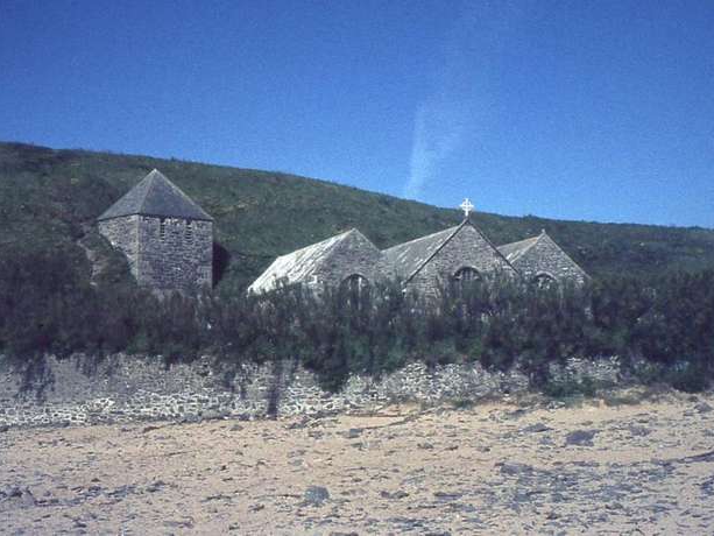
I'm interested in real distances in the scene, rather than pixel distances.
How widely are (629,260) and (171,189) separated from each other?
27.8 metres

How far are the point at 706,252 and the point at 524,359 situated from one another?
3696 centimetres

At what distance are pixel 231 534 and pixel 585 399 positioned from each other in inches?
487

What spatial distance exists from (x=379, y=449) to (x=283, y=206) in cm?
3673

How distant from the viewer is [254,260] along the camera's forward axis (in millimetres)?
42002

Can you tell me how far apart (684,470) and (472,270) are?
13760 millimetres

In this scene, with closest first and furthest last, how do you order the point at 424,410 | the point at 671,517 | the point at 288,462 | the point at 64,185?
the point at 671,517, the point at 288,462, the point at 424,410, the point at 64,185

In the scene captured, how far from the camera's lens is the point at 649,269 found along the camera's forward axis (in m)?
44.8

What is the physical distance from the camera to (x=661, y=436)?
1595 centimetres

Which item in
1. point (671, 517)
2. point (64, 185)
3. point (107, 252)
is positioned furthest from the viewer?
point (64, 185)

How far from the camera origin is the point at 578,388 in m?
20.8

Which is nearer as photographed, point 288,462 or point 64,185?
point 288,462

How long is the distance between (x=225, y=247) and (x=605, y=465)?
32078 mm

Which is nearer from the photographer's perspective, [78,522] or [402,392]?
[78,522]

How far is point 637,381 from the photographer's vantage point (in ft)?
69.9

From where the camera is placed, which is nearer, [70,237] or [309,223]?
[70,237]

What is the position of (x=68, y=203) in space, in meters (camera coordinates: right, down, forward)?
(-15.87, -3.55, 43.31)

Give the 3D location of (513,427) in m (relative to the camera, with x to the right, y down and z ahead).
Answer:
(3.56, 3.62, 17.69)

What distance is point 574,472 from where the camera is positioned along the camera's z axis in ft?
43.8

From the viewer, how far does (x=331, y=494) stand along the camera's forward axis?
41.3 ft

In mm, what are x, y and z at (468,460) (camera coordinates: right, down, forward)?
(2102, 3623, 14614)

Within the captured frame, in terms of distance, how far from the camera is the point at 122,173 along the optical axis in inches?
2012

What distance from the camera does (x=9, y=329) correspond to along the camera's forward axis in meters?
20.9
